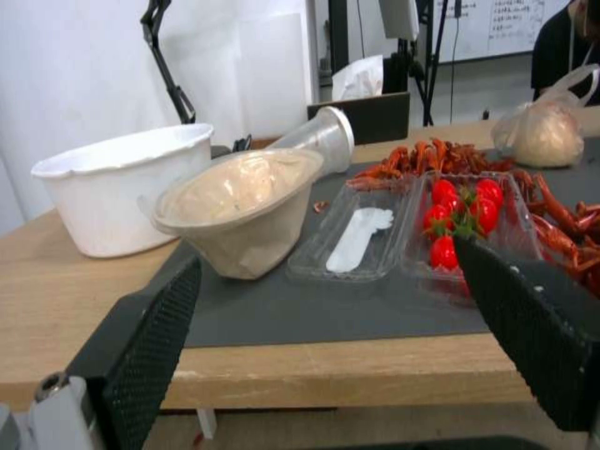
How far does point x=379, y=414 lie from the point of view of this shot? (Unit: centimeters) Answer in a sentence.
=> I'd estimate 106.1 cm.
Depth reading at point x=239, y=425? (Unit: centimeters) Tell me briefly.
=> 108.5 cm, roughly.
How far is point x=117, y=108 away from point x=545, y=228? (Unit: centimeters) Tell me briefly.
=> Around 94.7 cm, point to point.
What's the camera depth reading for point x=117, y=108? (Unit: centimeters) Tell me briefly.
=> Around 82.9 cm.
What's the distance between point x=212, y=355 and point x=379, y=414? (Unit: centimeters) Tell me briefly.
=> 98.9 cm
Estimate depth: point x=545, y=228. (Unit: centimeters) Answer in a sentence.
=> I'd estimate 25.7 cm.
